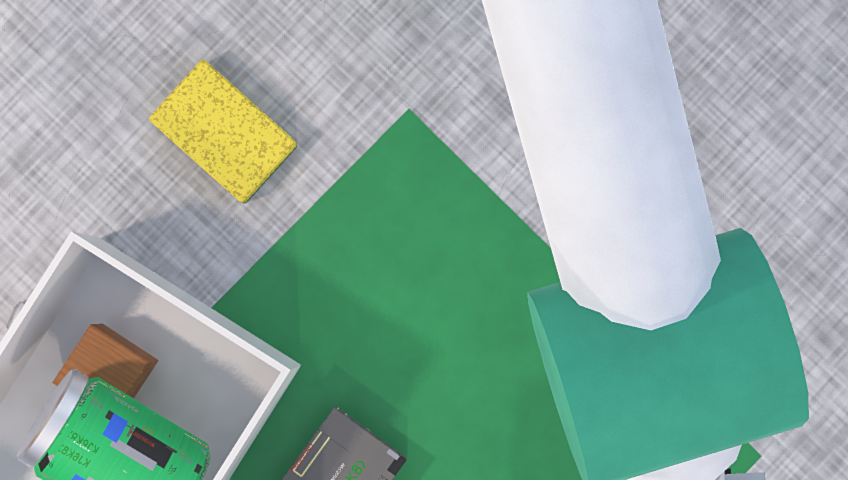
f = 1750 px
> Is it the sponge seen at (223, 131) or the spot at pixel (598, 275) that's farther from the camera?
the sponge seen at (223, 131)
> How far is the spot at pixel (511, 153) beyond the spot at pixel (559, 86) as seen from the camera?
64 centimetres
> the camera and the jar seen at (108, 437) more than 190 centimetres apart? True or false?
false
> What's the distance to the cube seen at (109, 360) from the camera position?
140 centimetres
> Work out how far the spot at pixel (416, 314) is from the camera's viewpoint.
146 centimetres
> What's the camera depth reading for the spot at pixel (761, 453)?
146 centimetres
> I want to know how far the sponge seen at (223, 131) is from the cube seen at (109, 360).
21 centimetres
